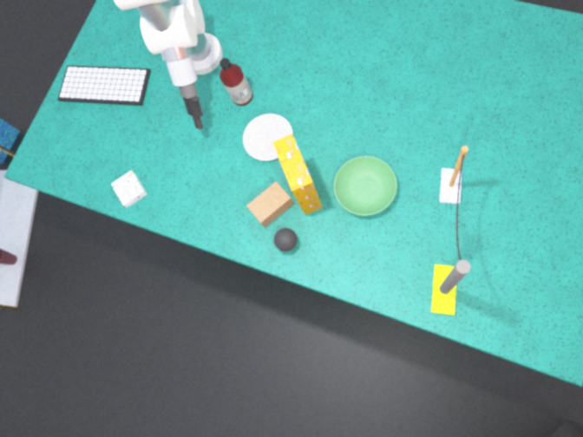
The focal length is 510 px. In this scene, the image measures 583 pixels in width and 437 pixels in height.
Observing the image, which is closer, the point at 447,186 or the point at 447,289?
the point at 447,289

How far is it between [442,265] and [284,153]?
0.51 m

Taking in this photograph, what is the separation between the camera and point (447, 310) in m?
1.30

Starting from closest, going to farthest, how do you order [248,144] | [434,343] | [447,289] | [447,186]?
[447,289] → [447,186] → [248,144] → [434,343]

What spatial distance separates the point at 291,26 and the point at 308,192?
0.65m

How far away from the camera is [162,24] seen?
4.169 feet

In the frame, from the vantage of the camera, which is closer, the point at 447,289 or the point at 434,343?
the point at 447,289

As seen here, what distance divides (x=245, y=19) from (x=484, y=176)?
918mm

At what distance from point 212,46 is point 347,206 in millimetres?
691

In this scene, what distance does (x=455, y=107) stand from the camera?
1.46 m

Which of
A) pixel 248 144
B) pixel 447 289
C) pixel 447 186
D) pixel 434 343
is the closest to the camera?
pixel 447 289

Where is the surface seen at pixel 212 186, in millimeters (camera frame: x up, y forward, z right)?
(95, 1529, -236)

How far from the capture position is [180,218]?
152.0 cm

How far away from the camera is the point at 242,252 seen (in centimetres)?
145.7

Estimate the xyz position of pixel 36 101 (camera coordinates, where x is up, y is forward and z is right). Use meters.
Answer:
(0.601, 2.629, -1.301)

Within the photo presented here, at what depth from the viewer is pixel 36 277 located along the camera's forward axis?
7.732 ft

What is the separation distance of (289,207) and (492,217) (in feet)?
1.84

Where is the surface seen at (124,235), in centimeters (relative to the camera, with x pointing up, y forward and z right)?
(-7.7, 233.7, -76.2)

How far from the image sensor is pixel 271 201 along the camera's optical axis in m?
1.42

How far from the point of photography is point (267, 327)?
2.11m

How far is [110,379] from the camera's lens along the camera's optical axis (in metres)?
2.17

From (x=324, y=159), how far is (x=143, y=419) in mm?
1361
